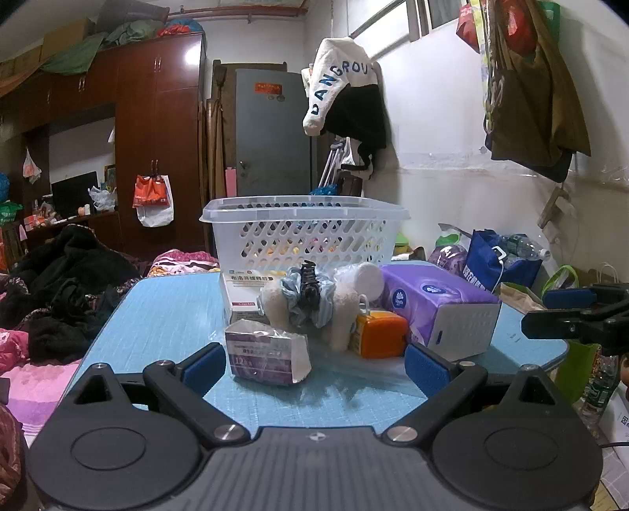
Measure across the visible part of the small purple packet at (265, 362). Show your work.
Actual size: about 5.0 cm
Opposite edges: (261, 383), (273, 327)
Size in the image = sqrt((273 - 261)^2 + (383 - 327)^2) = 57 px
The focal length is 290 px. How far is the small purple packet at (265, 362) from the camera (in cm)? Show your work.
Distance from the camera = focal length * actual size / size in the image = 290 * 5.0 / 57 = 25.4 cm
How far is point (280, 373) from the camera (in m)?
0.233
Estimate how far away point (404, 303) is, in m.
0.274
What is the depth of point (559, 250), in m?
0.602
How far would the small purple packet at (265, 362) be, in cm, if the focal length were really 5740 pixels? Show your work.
Distance from the camera = focal length * actual size / size in the image = 5740 * 5.0 / 57 = 503.5 cm
